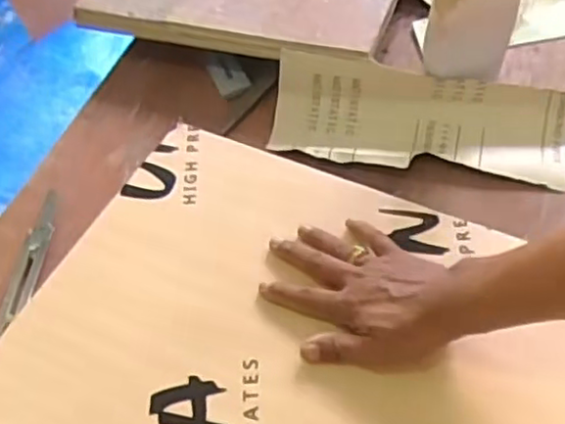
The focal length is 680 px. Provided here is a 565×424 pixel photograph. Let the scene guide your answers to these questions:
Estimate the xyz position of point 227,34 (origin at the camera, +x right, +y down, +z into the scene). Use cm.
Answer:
(-6.1, -19.8, 76.0)

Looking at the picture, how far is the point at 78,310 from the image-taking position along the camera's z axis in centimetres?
60.2

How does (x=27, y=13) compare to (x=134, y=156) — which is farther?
(x=27, y=13)

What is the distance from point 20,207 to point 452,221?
451 mm

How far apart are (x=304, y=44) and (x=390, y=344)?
13.79 inches

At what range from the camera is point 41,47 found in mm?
2011

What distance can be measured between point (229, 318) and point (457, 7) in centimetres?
34.9

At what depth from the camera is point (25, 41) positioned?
6.676ft

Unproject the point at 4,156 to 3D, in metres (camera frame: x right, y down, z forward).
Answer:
(-0.755, -0.151, 1.847)

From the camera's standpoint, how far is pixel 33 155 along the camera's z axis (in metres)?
1.853

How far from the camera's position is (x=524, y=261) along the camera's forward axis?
453mm

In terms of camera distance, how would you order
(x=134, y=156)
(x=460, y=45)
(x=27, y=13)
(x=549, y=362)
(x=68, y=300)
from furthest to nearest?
1. (x=27, y=13)
2. (x=134, y=156)
3. (x=460, y=45)
4. (x=68, y=300)
5. (x=549, y=362)

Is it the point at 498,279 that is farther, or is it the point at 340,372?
the point at 340,372

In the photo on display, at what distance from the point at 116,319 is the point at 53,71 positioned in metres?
1.546

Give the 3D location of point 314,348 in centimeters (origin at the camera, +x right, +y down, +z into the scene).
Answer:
(2.6, 11.0, 54.7)

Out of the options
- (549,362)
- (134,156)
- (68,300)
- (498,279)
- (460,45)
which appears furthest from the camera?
(134,156)

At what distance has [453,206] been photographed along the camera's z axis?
653 mm

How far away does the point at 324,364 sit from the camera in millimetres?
553

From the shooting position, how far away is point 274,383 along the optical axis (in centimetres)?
55.1

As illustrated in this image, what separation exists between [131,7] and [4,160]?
119.8 cm

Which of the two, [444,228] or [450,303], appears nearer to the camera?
[450,303]

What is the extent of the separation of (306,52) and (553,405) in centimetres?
42.2

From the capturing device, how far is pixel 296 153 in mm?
716
